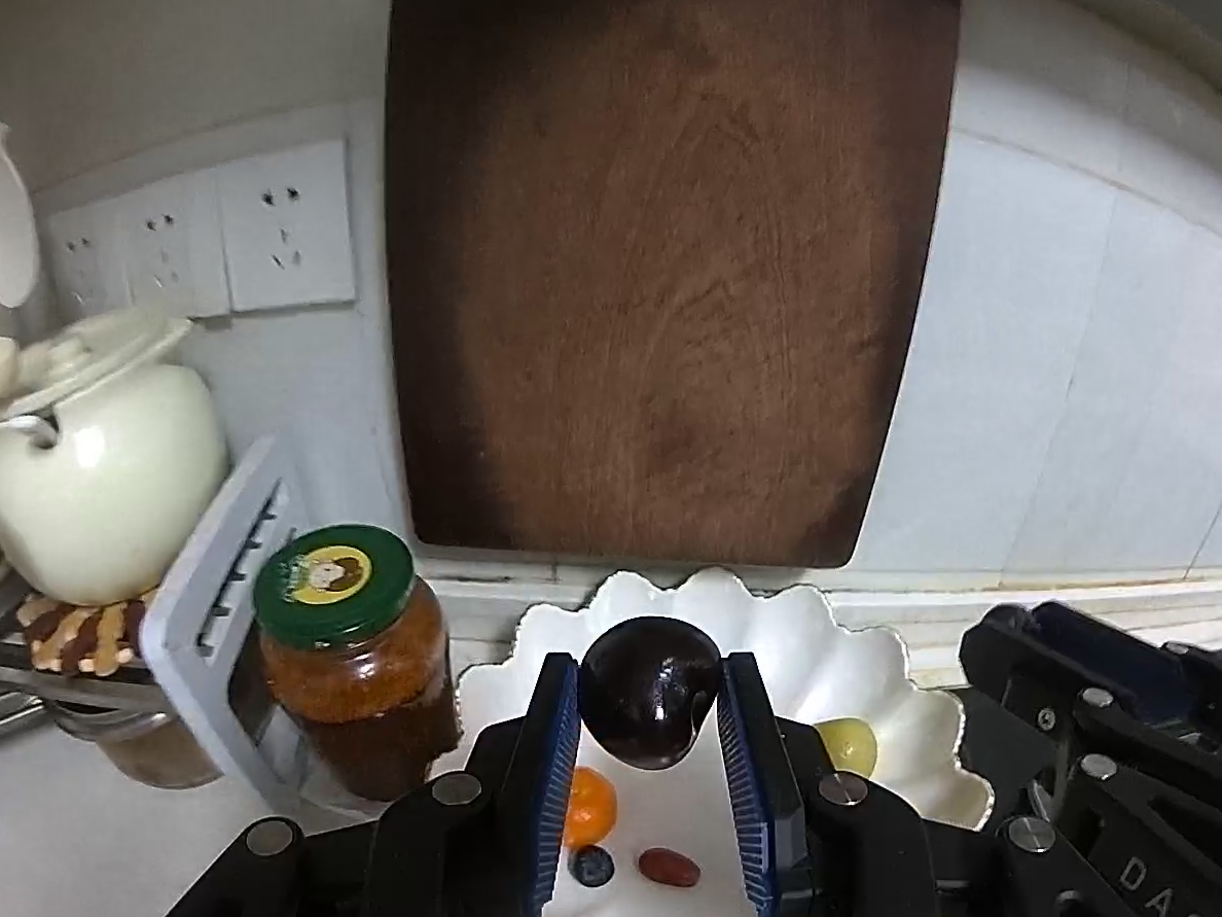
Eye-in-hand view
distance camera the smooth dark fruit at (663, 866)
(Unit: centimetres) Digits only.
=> 28.5
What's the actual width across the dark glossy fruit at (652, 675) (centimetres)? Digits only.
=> 2.5
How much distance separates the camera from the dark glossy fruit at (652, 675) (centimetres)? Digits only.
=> 11.2
